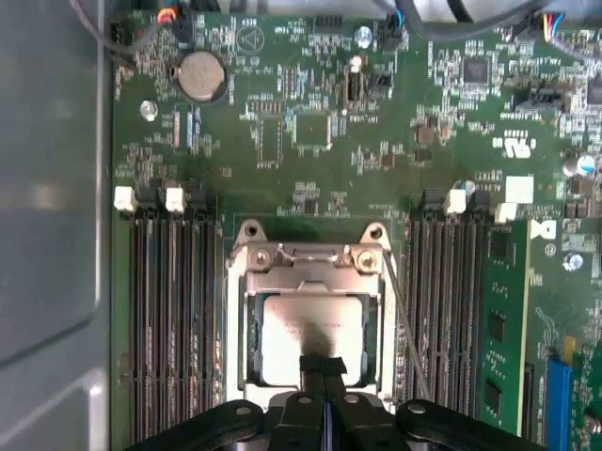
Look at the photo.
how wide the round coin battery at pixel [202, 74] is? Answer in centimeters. 2.2 cm wide.
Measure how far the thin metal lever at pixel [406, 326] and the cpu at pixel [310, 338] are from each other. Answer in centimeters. The distance is about 4.5 cm.
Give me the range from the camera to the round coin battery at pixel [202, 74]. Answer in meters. That's 0.162 m.
